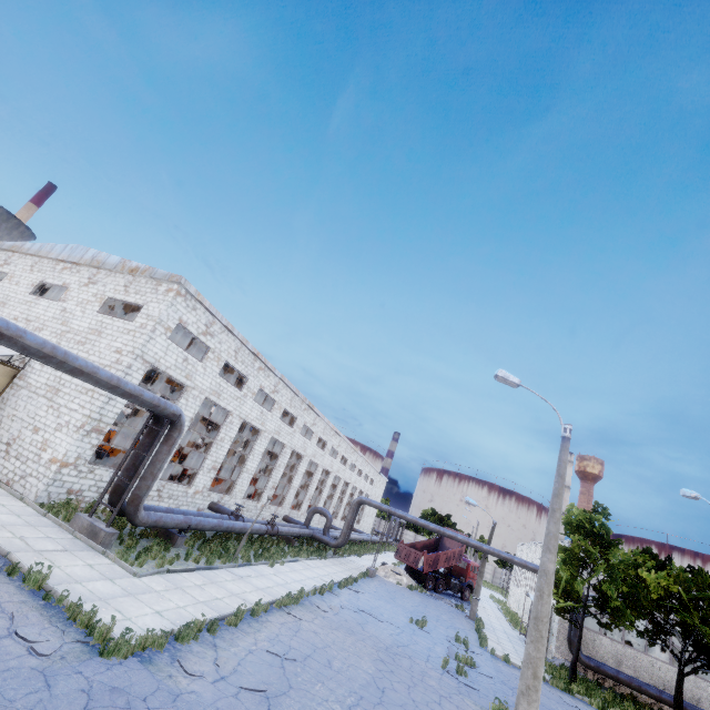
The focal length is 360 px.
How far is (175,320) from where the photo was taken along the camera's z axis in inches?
725

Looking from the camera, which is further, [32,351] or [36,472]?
[36,472]

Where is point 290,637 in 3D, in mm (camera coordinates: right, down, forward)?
(-2115, 9202, 11570)

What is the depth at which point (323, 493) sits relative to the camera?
139ft

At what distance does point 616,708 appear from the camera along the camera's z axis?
58.2 feet

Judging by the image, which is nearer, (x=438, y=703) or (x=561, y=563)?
(x=438, y=703)

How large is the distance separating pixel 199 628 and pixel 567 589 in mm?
21387

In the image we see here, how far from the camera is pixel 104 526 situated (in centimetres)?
1283

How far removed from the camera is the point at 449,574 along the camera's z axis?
1460 inches

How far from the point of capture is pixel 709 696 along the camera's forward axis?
22.2 m

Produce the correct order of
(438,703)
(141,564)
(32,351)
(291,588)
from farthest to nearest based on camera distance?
(291,588) → (141,564) → (438,703) → (32,351)

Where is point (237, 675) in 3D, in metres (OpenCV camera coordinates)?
(-2.78, 7.61, 8.44)

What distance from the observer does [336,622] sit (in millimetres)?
14672

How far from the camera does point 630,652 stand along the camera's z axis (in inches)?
939

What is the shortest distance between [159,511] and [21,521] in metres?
4.77

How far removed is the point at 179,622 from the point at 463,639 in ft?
54.2

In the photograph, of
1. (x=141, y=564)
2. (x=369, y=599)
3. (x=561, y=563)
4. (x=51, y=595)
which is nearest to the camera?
(x=51, y=595)

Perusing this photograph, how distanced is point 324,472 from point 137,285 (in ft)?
105

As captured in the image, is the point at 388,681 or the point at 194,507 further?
the point at 194,507

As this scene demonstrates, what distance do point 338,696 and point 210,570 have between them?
7752 millimetres

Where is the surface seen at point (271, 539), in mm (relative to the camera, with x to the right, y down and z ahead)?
(-5957, 13138, 25250)

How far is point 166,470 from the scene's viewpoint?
25281mm

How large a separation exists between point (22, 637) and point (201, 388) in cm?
1500
